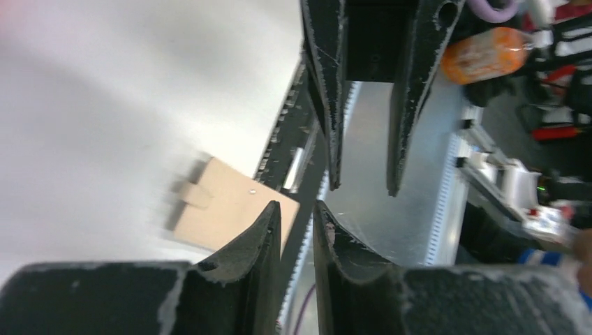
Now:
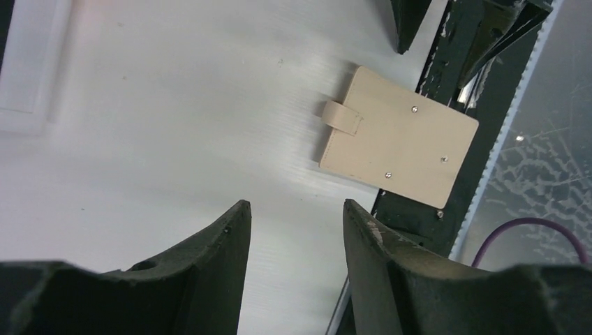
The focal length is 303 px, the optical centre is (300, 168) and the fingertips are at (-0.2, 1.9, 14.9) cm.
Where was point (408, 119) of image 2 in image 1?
[247, 199]
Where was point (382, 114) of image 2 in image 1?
[228, 194]
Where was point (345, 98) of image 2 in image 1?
[198, 180]
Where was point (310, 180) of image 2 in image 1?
[162, 246]
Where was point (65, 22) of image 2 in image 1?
out of view
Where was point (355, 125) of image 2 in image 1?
[206, 202]
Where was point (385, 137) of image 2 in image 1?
[229, 212]
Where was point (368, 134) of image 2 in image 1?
[216, 209]
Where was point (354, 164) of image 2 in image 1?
[203, 233]
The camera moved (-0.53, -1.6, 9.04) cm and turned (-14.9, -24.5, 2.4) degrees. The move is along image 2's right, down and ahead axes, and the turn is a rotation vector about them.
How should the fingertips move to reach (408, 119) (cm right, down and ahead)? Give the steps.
In image 1: (247, 199)
Lens distortion: small
Corrected for the turn = (247, 199) rotated by (14.9, 24.5, -2.4) degrees = (379, 118)
Parallax in x = 379 − 408 = -29 px
Pixels from centre = 379 − 300 = 79 px
Depth = (focal length × move right − pixels from centre × move ahead) / parallax = (303 × (-0.53) − 79 × 9.04) / (-29) = (-160.59 − 714.16) / (-29) = -874.75 / (-29) = 30.2 cm
Right of the camera = (x − centre x) × depth / focal length = (408 − 300) × 30.2 / 303 = 10.8 cm
Down from the camera = (y − centre y) × depth / focal length = (119 − 168) × 30.2 / 303 = -4.9 cm
From the fingertips = (right, down, depth) − fingertips = (10.8, -4.9, 30.2) − (-0.2, 1.9, 14.9) = (11.0, -6.8, 15.3) cm
Between the fingers? no
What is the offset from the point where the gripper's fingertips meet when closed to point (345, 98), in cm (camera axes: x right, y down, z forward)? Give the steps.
In image 1: (198, 180)
Lens distortion: small
Corrected for the turn = (198, 180) rotated by (14.9, 24.5, -2.4) degrees = (330, 102)
Parallax in x = 330 − 345 = -15 px
Pixels from centre = 330 − 300 = 30 px
Depth = (focal length × move right − pixels from centre × move ahead) / parallax = (303 × (-0.53) − 30 × 9.04) / (-15) = (-160.59 − 271.2) / (-15) = -431.79 / (-15) = 28.8 cm
Right of the camera = (x − centre x) × depth / focal length = (345 − 300) × 28.8 / 303 = 4.3 cm
Down from the camera = (y − centre y) × depth / focal length = (98 − 168) × 28.8 / 303 = -6.7 cm
From the fingertips = (right, down, depth) − fingertips = (4.3, -6.7, 28.8) − (-0.2, 1.9, 14.9) = (4.5, -8.6, 13.9) cm
Between the fingers? no
